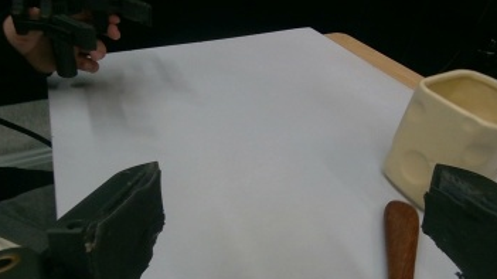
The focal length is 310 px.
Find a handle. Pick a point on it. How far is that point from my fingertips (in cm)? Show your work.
Where the fingertips would meet: at (285, 179), depth ≈ 11.2 cm
Handle: at (400, 215), depth ≈ 27.2 cm
Forward = object depth - fingertip depth = 27.2 - 11.2 = 16.0 cm
Right of the fingertips ≈ 11.4 cm
Down from the fingertips ≈ 4.2 cm
Total distance = sqrt(forward^2 + right^2 + down^2) = sqrt(16.0^2 + 11.4^2 + 4.2^2) = 20.1 cm
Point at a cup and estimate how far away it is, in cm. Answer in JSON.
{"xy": [470, 119], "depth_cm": 22.8}
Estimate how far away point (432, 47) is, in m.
1.455
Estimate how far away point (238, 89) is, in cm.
45.1
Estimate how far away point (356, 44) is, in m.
0.651
